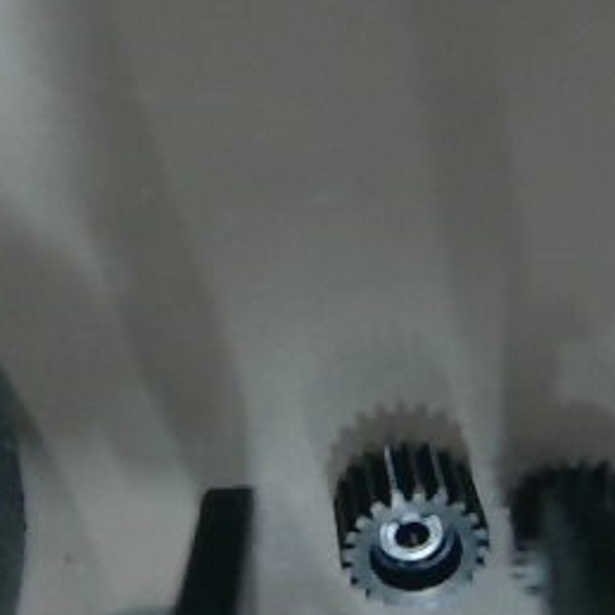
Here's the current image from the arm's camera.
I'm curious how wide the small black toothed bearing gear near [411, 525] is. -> 2.1cm
